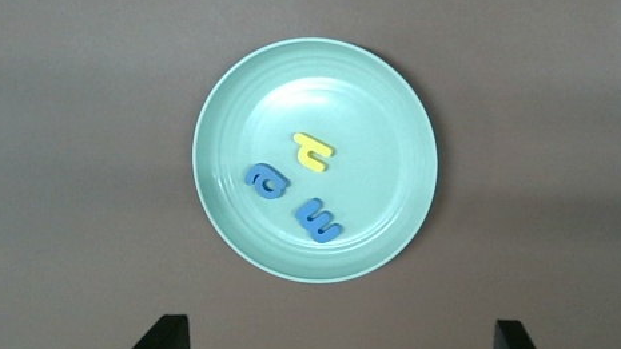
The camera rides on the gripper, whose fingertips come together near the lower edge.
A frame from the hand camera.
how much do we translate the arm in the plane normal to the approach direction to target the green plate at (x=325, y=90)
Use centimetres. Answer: 3.1 centimeters to the left, 8.7 centimeters up
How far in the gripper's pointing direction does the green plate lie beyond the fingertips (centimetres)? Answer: 27.0 centimeters
